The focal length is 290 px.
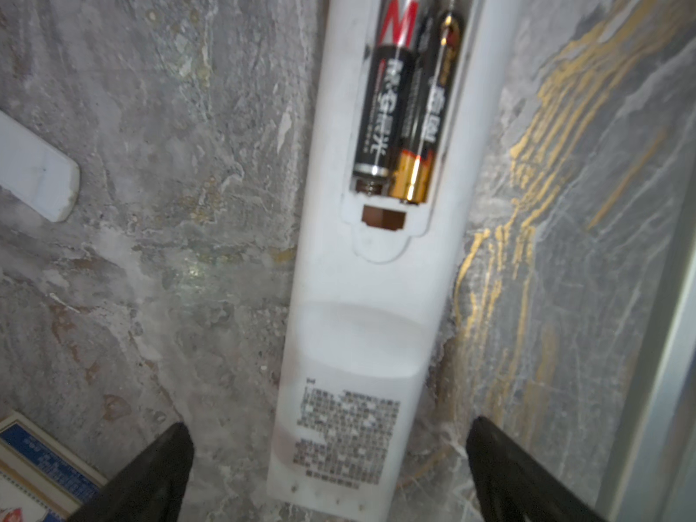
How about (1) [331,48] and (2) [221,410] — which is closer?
(1) [331,48]

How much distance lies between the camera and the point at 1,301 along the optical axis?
120mm

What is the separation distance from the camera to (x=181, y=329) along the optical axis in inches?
4.57

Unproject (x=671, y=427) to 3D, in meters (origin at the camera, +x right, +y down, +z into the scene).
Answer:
(0.116, 0.056, 0.111)

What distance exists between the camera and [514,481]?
2.86 inches

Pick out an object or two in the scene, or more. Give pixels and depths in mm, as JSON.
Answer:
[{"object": "remote", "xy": [364, 316], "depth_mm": 90}]

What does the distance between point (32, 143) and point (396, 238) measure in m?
0.14

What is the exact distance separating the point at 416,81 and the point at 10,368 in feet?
0.68

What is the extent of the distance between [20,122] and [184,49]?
0.07 m

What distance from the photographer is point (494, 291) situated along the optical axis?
4.15 inches

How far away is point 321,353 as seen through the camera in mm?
94

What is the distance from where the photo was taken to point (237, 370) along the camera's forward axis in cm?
11.8

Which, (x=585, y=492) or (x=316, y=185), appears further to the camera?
(x=585, y=492)

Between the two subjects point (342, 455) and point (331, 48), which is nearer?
point (331, 48)

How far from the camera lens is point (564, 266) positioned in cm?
10.2

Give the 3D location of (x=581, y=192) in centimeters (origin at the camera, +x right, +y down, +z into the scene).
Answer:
(7.3, -2.0, 9.8)

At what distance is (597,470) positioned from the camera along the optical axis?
117 mm

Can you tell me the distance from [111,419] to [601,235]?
209 mm
